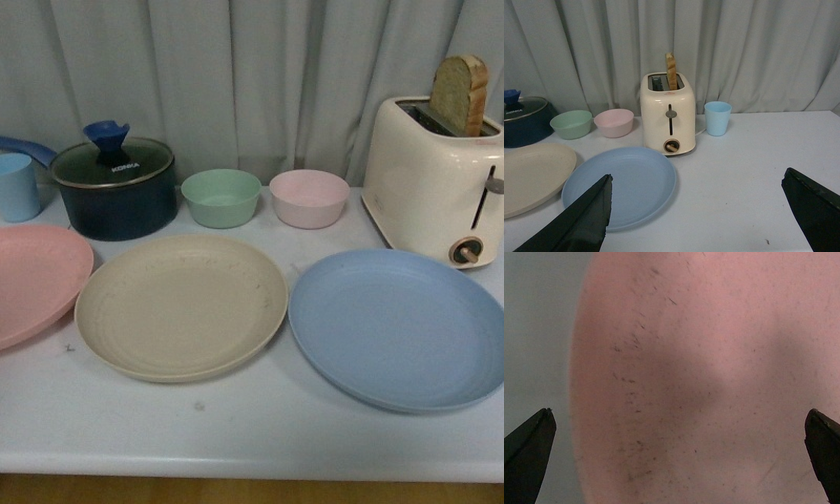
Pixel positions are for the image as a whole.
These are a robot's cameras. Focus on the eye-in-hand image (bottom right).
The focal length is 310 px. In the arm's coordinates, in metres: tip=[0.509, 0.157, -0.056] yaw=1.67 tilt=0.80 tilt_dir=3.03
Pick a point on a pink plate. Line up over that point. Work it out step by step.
Pink plate: pixel (747, 311)
Where the gripper would land: (660, 412)
Offset right in the image ≈ 0.038 m
Offset up in the image ≈ 0.043 m
Image right, in the arm's axes = (cos(yaw), sin(yaw)) = (cos(1.67), sin(1.67)) = (-0.099, 0.995)
Image up, in the arm's axes = (-sin(yaw), cos(yaw)) = (-0.995, -0.099)
Move = offset right × image right + offset up × image up = 0.038 × (-0.099, 0.995) + 0.043 × (-0.995, -0.099) = (-0.047, 0.034) m
Target = tip + move = (0.509, 0.157) + (-0.047, 0.034) = (0.462, 0.191) m
Length of the move = √((-0.047)² + 0.034²) = 0.058 m
Lined up before moving (within 0.02 m)? 0.058 ≥ 0.02, so no
